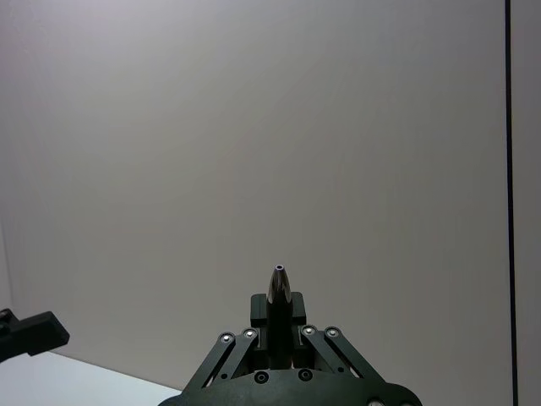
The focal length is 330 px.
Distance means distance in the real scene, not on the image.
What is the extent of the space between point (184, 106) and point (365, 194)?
1.040ft

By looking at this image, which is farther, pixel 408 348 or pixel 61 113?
pixel 61 113

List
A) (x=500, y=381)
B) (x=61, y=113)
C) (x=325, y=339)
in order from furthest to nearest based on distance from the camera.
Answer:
(x=61, y=113) > (x=500, y=381) > (x=325, y=339)

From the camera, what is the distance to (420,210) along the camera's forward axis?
0.42 metres

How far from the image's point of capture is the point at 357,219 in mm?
454

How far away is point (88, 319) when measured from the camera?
69.7 centimetres

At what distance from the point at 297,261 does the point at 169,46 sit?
0.40m

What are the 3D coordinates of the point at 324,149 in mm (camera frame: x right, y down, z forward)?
(73, -75, 466)

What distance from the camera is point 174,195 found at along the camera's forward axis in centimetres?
57.2

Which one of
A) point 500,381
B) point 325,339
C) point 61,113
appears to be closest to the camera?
point 325,339

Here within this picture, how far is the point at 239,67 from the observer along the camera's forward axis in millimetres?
492

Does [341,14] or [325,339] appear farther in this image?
[341,14]

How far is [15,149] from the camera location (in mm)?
698

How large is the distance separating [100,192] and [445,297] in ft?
1.99

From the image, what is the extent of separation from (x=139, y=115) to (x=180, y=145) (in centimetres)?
9.8

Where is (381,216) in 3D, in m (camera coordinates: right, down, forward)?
(0.145, 0.017, 0.441)

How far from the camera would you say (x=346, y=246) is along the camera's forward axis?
0.46 m

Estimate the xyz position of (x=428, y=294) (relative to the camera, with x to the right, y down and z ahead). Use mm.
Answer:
(199, 117, 420)

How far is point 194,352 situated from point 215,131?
38.6 cm

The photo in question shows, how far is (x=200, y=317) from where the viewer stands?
577 mm

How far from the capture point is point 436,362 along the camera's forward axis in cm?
42.5

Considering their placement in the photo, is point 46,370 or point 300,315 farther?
point 46,370

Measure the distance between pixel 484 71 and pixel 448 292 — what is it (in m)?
0.27
